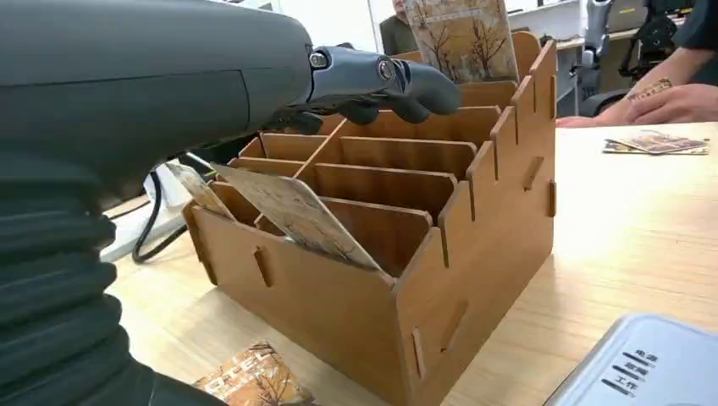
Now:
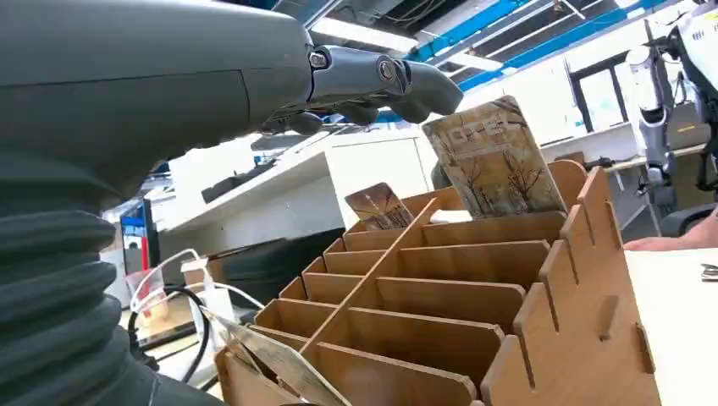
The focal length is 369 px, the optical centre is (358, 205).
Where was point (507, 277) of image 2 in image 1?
[461, 137]
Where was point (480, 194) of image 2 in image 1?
[444, 61]
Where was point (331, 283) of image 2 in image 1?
[291, 143]
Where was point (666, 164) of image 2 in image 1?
[600, 47]
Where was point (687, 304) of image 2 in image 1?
[587, 170]
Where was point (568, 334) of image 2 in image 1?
[502, 184]
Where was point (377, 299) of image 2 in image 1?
[340, 156]
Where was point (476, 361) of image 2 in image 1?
[429, 202]
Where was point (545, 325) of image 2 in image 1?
[489, 174]
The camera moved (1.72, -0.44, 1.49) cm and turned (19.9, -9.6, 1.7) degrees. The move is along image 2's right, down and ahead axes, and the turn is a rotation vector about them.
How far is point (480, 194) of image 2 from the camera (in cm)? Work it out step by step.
Match in image 1: (444, 61)
Lens distortion: small
With the camera's turn undone = (444, 61) rotated by (-19.9, 9.6, -1.7) degrees = (502, 189)
Parallax in x = 502 - 480 = 22 px
Pixels from centre = 502 - 358 = 144 px
Depth = (focal length * move right - pixels from centre * move ahead) / parallax = (369 * 1.72 - 144 * 1.49) / 22 = (634.68 - 214.56) / 22 = 420.12 / 22 = 19.1 cm
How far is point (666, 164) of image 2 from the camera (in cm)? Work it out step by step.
Match in image 1: (600, 47)
Lens distortion: small
With the camera's turn undone = (600, 47) rotated by (-19.9, 9.6, -1.7) degrees = (668, 165)
Parallax in x = 668 - 666 = 2 px, too small to triangulate
Estimated depth: about 153.4 cm
